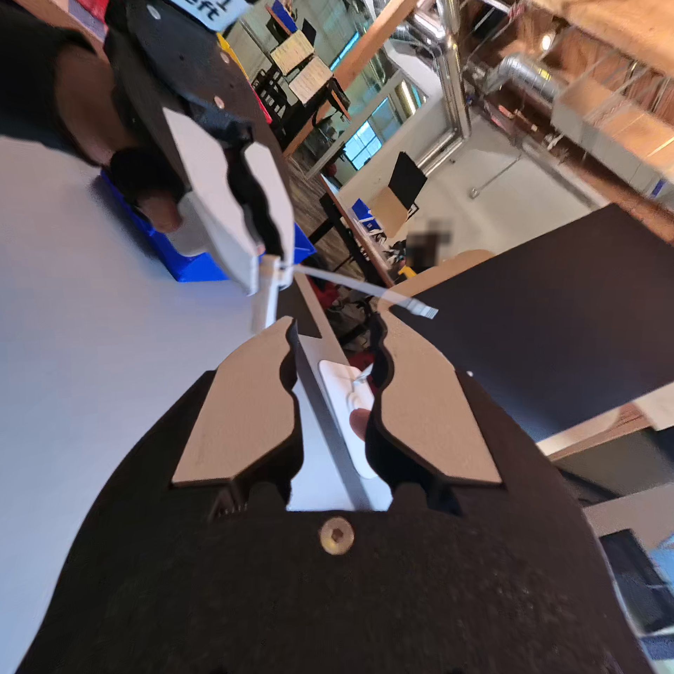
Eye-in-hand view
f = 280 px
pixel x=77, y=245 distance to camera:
30 cm
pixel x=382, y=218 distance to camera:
216 cm
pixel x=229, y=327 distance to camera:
41 cm
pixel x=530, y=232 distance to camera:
405 cm
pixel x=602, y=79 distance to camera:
277 cm
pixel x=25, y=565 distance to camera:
16 cm
